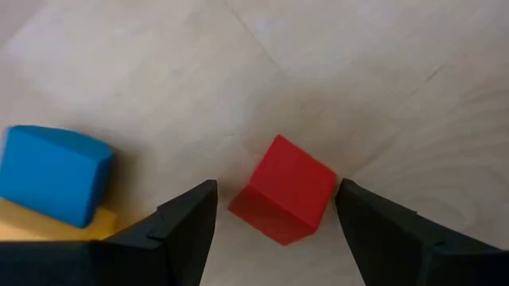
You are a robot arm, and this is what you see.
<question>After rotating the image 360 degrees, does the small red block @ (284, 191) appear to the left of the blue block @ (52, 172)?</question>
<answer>No</answer>
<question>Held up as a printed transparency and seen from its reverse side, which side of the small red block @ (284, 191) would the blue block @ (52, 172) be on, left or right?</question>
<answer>Right</answer>
